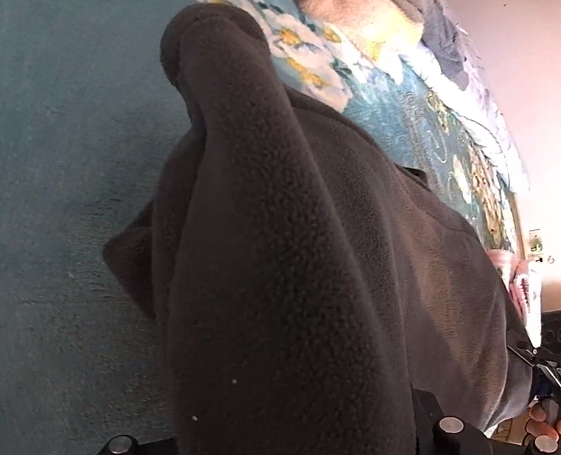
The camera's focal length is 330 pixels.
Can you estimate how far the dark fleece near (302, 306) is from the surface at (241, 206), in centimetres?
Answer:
2.3 centimetres
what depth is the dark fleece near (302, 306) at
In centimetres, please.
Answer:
5.7 centimetres
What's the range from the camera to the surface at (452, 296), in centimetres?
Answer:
20.0 centimetres
